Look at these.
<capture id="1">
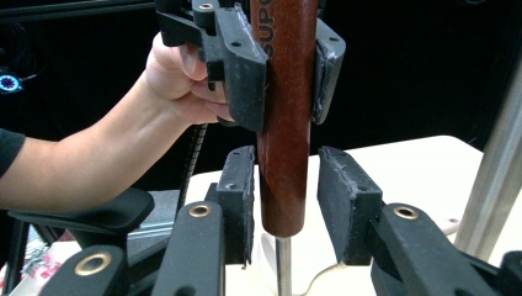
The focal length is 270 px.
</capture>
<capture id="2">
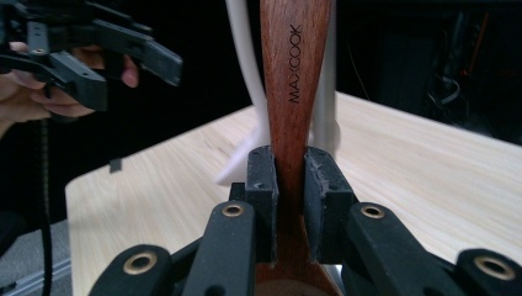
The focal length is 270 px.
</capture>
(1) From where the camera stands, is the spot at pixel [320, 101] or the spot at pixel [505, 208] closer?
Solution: the spot at pixel [320, 101]
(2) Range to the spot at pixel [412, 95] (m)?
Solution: 1.320 m
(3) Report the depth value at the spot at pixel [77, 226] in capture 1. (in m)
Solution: 0.390 m
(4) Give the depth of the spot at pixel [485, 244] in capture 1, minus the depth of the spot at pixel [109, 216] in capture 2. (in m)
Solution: -0.238 m
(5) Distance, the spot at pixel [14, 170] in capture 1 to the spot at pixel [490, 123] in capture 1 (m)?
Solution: 1.614 m
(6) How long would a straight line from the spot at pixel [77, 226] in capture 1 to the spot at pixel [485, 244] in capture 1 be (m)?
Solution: 0.468 m
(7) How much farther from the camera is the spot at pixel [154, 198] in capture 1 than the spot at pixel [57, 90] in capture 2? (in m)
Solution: 1.107 m
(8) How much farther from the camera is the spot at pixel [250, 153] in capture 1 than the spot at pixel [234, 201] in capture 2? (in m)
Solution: 0.028 m
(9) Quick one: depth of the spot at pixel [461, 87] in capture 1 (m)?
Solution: 1.187 m
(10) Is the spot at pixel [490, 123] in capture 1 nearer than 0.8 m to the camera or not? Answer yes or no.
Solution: no
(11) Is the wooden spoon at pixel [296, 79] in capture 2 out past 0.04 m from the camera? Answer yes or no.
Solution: yes
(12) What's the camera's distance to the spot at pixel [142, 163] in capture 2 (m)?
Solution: 0.498 m
